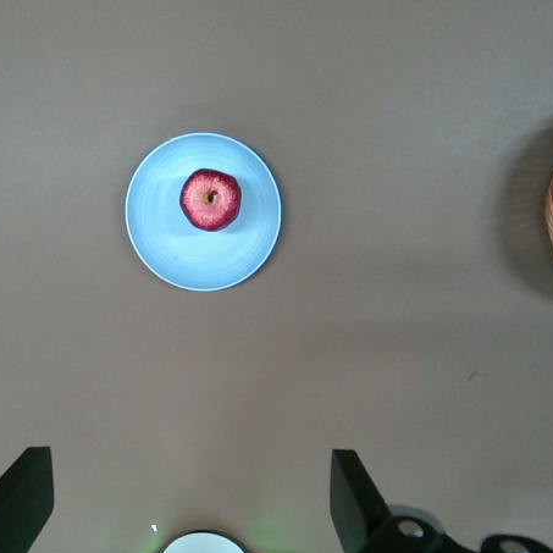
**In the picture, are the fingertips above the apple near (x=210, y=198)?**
no

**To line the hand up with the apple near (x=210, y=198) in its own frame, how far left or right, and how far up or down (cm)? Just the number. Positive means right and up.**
(-0.3, 14.3)

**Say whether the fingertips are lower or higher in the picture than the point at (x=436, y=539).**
higher

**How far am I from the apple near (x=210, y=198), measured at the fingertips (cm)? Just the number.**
42.1

